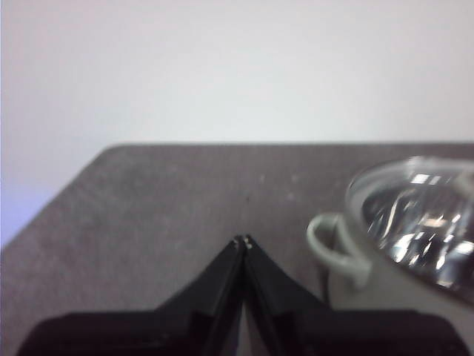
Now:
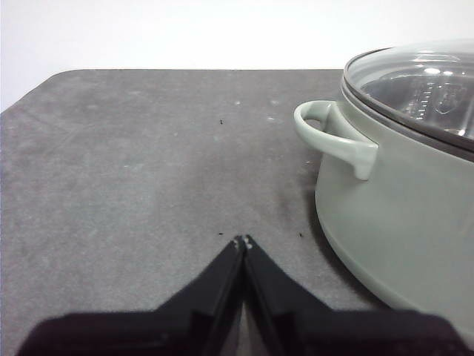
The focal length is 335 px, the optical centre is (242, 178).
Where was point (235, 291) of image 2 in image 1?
on the gripper
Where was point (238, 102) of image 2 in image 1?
[262, 179]
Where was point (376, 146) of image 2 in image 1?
[370, 263]
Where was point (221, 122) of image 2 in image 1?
[247, 199]
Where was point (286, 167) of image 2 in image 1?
[303, 248]
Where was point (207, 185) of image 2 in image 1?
hidden
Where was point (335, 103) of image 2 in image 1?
[341, 215]
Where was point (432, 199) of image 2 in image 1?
hidden
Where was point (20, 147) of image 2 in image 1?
[80, 222]
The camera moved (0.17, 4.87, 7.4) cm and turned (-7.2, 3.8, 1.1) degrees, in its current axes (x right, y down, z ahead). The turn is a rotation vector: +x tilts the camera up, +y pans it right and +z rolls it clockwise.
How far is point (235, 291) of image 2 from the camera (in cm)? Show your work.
Match in image 1: it moves with the camera, so can't triangulate
Depth ≈ 10.6 cm
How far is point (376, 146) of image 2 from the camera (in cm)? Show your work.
Match in image 1: (370, 263)
Lens distortion: small
With the camera's turn undone = (370, 263) rotated by (7.2, -3.8, -1.1) degrees = (344, 216)
Disparity in y = 216 − 146 = 70 px
Pixels from centre = 216 − 178 = 38 px
Depth = (focal length × move down − pixels from centre × move ahead) / disparity = (335 × 4.87 − 38 × 7.4) / 70 = (1631.45 − 281.2) / 70 = 1350.25 / 70 = 19.3 cm
